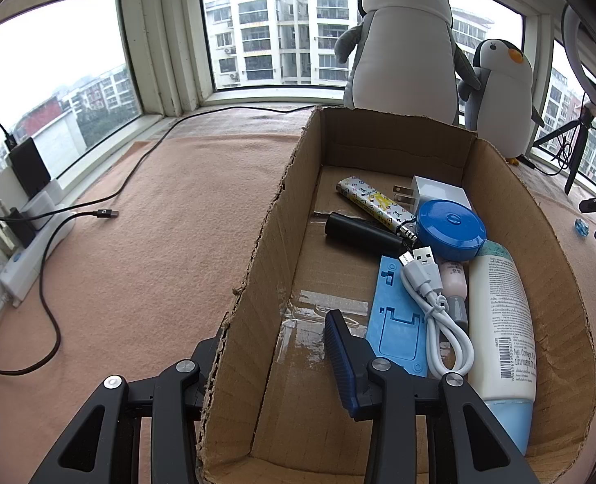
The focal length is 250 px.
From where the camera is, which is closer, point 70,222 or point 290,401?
point 290,401

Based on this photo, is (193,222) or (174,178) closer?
(193,222)

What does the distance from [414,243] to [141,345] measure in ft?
0.592

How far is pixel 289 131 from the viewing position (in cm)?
32.4

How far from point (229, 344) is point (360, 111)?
213 mm

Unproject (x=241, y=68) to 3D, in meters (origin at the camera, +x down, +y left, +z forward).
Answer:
(-0.358, 0.109, 0.418)

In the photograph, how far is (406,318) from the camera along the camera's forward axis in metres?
0.121

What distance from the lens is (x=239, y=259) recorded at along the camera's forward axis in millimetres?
168

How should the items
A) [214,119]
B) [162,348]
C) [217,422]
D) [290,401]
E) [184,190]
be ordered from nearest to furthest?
1. [217,422]
2. [290,401]
3. [162,348]
4. [184,190]
5. [214,119]

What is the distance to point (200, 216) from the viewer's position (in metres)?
0.200

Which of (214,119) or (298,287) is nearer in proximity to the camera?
(298,287)

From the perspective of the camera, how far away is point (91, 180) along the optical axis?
267 mm

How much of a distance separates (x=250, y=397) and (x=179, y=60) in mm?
536

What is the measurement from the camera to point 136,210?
0.696 ft

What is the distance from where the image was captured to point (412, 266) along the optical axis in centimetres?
12.7

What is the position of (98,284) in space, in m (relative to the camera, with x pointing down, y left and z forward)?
(0.032, 0.157, 0.152)

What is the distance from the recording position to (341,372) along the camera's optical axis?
82mm

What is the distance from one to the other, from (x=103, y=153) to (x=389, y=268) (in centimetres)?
42.3

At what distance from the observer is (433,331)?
0.108 metres

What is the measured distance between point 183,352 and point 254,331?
64 millimetres

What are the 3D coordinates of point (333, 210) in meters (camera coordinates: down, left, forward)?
(-0.024, -0.027, 0.189)

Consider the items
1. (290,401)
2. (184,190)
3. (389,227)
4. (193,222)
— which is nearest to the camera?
(290,401)

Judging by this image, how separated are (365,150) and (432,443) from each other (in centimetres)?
22.9
